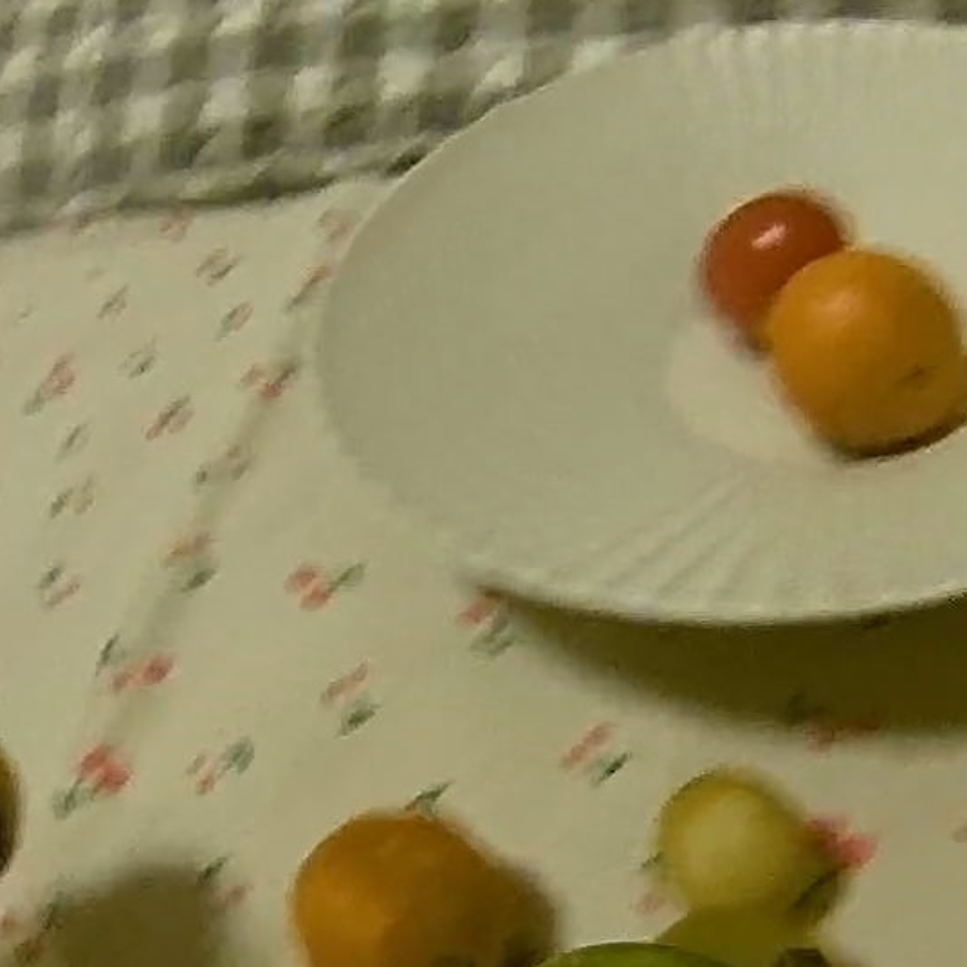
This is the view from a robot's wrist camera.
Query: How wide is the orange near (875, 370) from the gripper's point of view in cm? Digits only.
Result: 4.0
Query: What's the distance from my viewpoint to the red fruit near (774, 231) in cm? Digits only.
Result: 28.8
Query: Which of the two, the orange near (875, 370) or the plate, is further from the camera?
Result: plate
